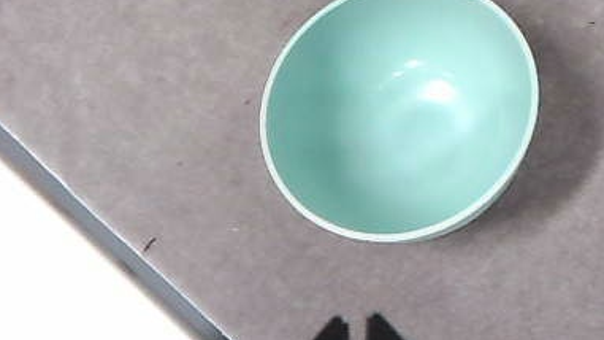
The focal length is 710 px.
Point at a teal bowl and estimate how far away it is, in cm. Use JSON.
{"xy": [400, 107], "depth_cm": 35.9}
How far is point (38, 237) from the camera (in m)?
0.401
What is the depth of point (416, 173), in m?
0.345
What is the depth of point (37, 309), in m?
0.386
